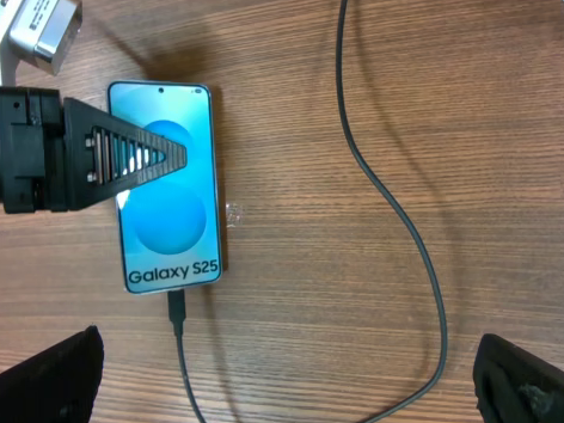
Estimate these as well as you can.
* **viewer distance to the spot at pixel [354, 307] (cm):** 28
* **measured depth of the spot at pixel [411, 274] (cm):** 26
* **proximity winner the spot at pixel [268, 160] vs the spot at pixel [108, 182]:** spot at pixel [108, 182]
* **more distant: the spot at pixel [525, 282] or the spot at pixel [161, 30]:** spot at pixel [161, 30]
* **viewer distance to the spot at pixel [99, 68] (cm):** 32
